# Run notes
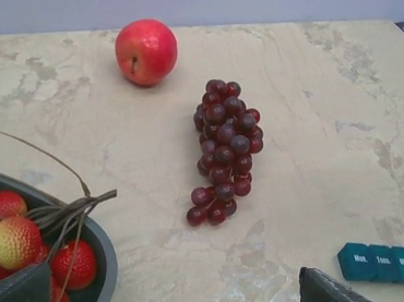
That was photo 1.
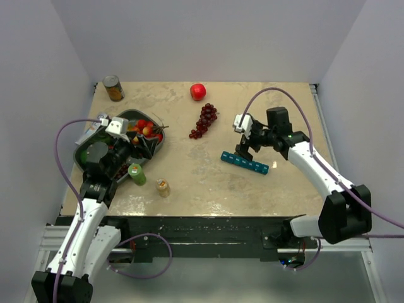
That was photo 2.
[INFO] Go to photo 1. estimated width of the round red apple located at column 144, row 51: 8 centimetres
